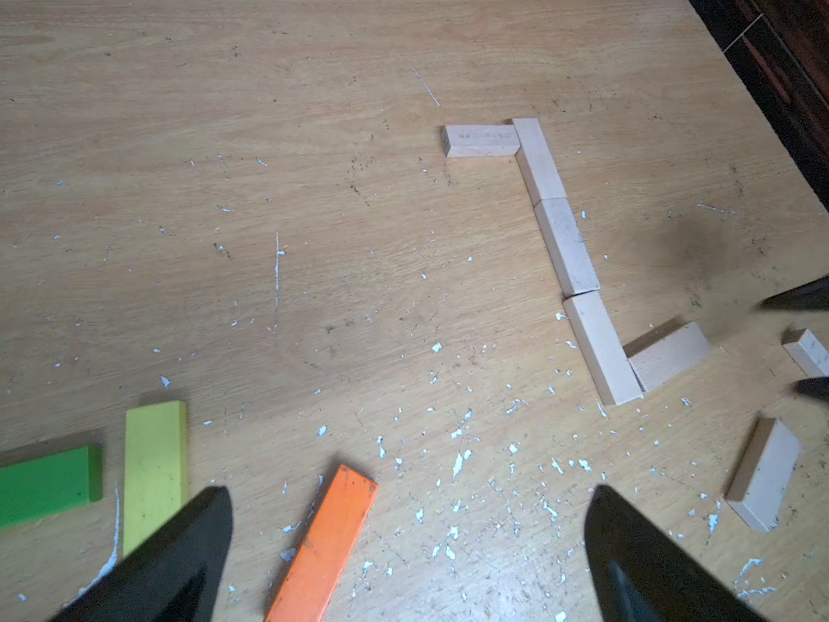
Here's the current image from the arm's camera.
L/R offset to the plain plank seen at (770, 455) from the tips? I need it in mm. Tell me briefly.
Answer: Approximately 318 mm to the right.
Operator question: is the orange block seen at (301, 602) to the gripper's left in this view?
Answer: Yes.
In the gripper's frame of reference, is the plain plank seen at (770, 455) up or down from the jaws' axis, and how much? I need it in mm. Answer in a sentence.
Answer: Go 170 mm down.
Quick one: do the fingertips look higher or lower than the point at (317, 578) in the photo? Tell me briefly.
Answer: In the photo, the fingertips appear higher than the point at (317, 578).
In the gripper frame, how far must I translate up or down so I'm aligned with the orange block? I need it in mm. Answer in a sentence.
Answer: That's 156 mm down, gripper frame.
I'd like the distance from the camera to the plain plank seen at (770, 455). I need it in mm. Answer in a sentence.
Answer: I'd say 316 mm.
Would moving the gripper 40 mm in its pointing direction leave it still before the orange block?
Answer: Yes.
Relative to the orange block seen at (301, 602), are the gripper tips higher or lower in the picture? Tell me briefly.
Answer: The gripper tips are higher in the picture.
